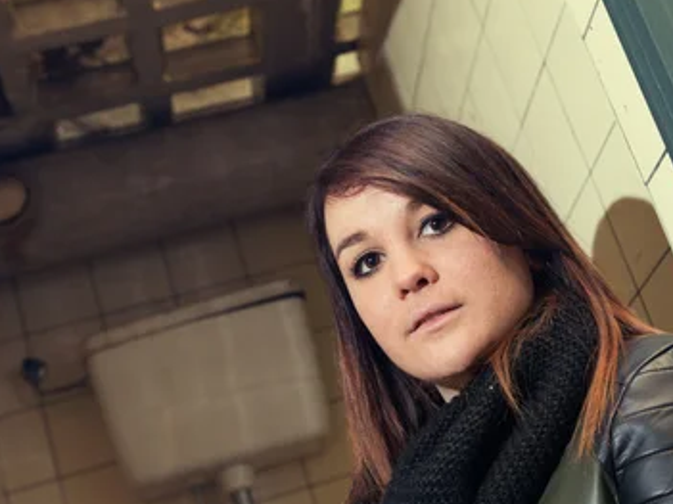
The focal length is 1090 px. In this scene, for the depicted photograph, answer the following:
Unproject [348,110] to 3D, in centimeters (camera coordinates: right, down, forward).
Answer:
(3, -33, 252)

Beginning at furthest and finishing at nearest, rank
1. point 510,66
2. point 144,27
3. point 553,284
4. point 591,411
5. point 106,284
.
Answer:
point 106,284 > point 144,27 > point 510,66 > point 553,284 > point 591,411

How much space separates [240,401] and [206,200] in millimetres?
492

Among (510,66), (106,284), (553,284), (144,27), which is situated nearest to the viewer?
(553,284)

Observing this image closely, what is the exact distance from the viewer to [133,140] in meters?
2.47

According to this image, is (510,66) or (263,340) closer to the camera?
(510,66)

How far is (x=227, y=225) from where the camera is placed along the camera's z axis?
2.64m

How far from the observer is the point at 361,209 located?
1.12 meters

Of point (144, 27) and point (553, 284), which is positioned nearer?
point (553, 284)

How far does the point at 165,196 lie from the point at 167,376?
438 millimetres

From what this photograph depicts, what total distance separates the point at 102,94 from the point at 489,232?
1447 millimetres

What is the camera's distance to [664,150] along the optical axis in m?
1.08

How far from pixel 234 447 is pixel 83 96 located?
0.81 metres

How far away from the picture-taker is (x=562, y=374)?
3.14 ft

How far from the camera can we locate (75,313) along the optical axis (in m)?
2.55

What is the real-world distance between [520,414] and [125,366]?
55.0 inches

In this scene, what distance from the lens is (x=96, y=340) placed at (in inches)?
88.3

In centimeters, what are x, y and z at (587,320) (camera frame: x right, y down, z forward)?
(23, 6, 100)

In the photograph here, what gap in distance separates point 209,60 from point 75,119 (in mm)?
330

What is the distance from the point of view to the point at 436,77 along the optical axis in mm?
2046

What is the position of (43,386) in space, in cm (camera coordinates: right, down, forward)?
(-65, 30, 243)

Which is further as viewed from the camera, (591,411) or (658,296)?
(658,296)

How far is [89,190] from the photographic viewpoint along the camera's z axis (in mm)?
2423
